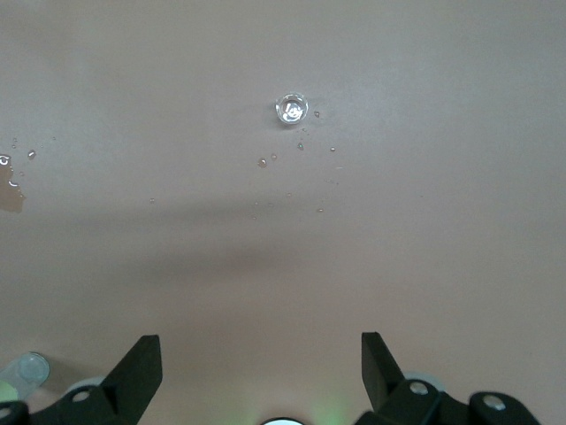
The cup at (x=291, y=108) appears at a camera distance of 0.599 meters.
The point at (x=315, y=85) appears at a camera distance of 0.591 meters.
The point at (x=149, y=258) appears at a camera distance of 0.657 meters.
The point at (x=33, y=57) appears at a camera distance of 0.591 meters.
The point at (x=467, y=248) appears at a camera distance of 0.641 meters.
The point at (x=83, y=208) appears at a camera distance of 0.641 meters.
